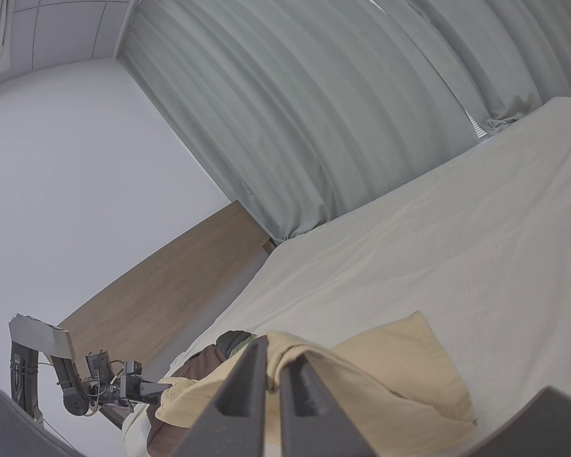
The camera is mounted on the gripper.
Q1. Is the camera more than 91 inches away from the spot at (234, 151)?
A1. no

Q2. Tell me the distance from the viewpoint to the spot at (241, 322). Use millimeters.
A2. 743 millimeters

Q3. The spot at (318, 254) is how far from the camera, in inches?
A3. 35.0 inches

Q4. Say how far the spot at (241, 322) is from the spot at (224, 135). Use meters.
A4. 1.193 meters

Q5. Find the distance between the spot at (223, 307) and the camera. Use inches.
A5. 42.2 inches

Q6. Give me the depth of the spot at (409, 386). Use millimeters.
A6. 210 millimeters

